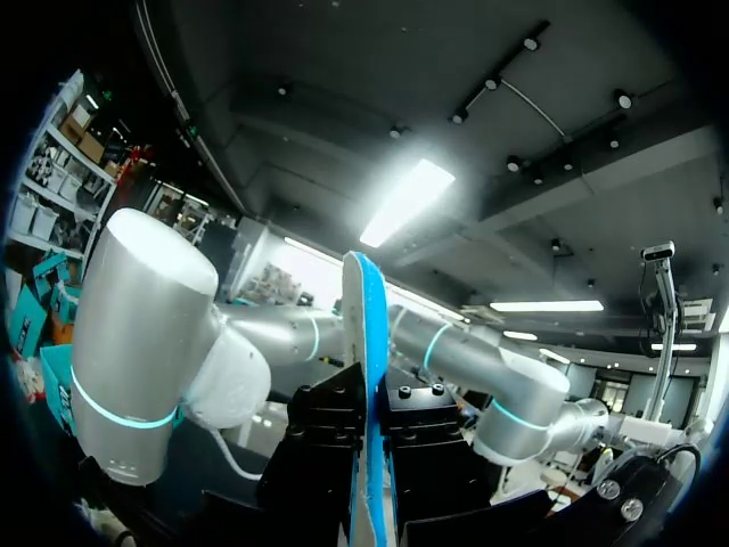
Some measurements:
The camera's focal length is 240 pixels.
The camera sees pixel (542, 211) at a depth of 6.8ft.
Pixel (276, 214) has a depth from the camera of 19.8ft.
Judging by eye, pixel (420, 103) is 6.2ft from the camera.
The z-distance from the camera to pixel (191, 211) is 10.8ft.
The distance of pixel (316, 187) from pixel (321, 79) is about 9.1ft.
Looking at pixel (316, 187) and pixel (256, 117), the camera sits closer to pixel (256, 117).
Seen from the camera, pixel (321, 79) lies at a depth of 6.2ft.
